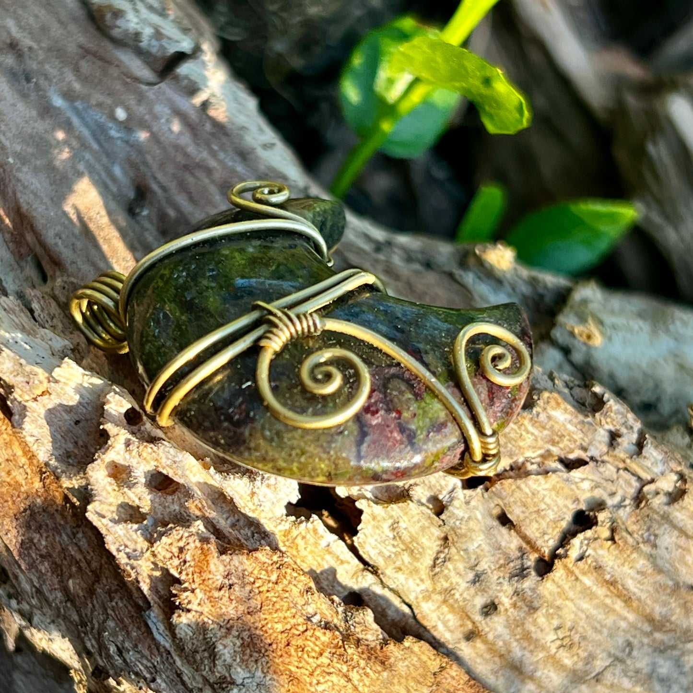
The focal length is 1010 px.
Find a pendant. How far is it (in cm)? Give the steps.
Position in the image: (309, 350)
Edges: (87, 285), (513, 416)
Apparent size = √((513 - 87)² + (416 - 285)²) = 446 px
Real size ≈ 4.5 cm
Distance from the camera = focal length × real size / apparent size = 1010 × 4.5 / 446 = 10.2 cm
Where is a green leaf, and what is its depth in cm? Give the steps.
Position in the image: (387, 87)
Edges: (367, 33), (418, 155)
Apparent size = √((418 - 367)² + (155 - 33)²) = 132 px
Real size ≈ 1.9 cm
Distance from the camera = focal length × real size / apparent size = 1010 × 1.9 / 132 = 14.5 cm
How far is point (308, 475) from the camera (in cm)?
9.8
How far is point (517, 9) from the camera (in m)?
0.175
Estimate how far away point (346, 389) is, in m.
0.098
